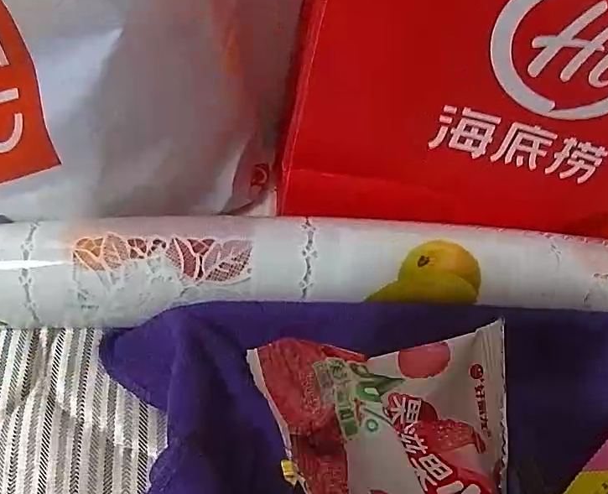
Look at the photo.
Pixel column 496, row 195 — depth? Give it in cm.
~26.7 cm
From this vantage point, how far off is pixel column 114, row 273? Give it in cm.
~20.5 cm
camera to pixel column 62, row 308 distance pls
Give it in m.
~0.210 m
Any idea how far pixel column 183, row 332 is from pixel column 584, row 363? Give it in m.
~0.209 m
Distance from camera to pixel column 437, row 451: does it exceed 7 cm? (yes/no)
Yes
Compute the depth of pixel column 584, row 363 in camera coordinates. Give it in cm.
~24.7 cm
